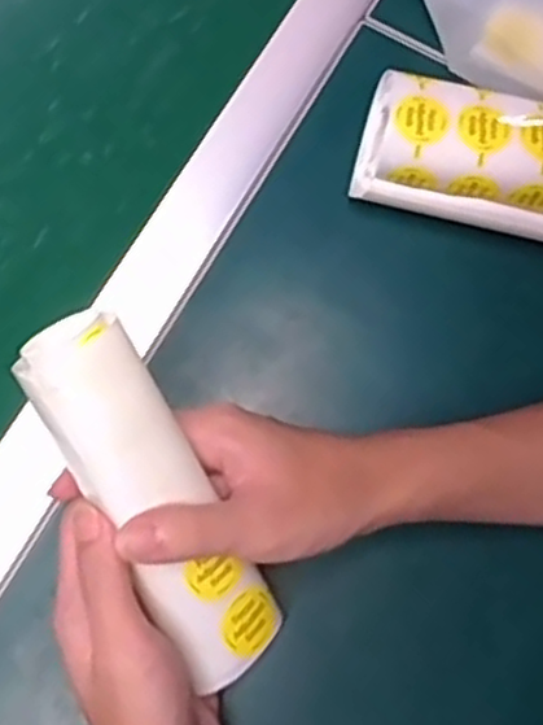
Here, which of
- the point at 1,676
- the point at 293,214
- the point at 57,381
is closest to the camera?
the point at 57,381

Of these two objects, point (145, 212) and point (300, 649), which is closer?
point (300, 649)

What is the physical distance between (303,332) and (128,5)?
0.758 feet

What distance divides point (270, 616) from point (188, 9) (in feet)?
1.137

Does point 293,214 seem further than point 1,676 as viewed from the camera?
Yes

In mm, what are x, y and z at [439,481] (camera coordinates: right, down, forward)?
(74, 51, 407)

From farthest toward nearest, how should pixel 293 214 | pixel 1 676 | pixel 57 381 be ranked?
pixel 293 214
pixel 1 676
pixel 57 381

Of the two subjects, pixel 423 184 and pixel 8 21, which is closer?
pixel 423 184

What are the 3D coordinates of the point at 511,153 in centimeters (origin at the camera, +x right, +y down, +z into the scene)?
(12.1, -10.5, 43.3)

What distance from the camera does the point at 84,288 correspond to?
1.604ft

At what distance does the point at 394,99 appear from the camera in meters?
0.441

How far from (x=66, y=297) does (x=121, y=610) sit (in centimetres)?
18.8

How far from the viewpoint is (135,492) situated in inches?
14.24

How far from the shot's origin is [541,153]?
17.22 inches

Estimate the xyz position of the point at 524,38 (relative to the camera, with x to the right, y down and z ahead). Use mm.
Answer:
(141, -180, 469)

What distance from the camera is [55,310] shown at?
1.580 feet

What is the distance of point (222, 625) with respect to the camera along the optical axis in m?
0.389

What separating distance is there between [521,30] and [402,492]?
0.261m

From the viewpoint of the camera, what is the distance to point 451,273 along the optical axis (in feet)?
1.588

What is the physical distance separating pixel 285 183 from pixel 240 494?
18.3cm

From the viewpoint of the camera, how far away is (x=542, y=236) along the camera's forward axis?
0.467 meters

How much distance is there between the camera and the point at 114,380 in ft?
1.153

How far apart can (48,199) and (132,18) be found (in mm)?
129
